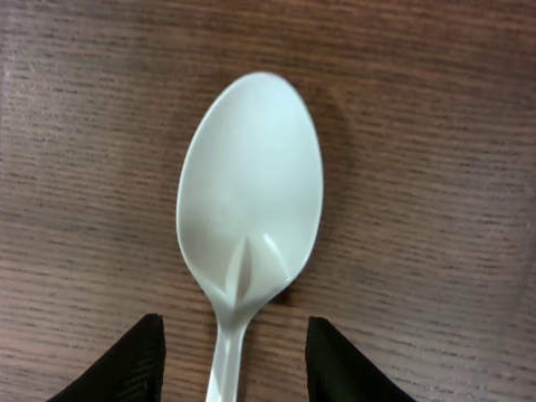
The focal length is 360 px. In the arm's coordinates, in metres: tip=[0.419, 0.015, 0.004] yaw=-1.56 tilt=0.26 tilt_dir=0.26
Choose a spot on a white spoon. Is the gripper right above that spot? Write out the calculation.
White spoon: pixel (249, 206)
Going straight down, the gripper lands at: (235, 318)
Gap right in the picture ~ 0.003 m
Gap up in the picture ~ 0.033 m
Picture right, in the arm's axes = (cos(yaw), sin(yaw)) = (cos(-1.56), sin(-1.56)) = (0.011, -1.000)
Picture up, in the arm's axes = (-sin(yaw), cos(yaw)) = (1.000, 0.011)
Move = gap right * picture right + gap up * picture up = 0.003 * (0.011, -1.000) + 0.033 * (1.000, 0.011) = (0.033, -0.003) m
New position = tip + move = (0.419, 0.015) + (0.033, -0.003) = (0.452, 0.012) m
Distance to move = sqrt(0.033**2 + (-0.003)**2) = 0.033 m
Lined up (within 0.02 m)? 0.033 >= 0.02, so no
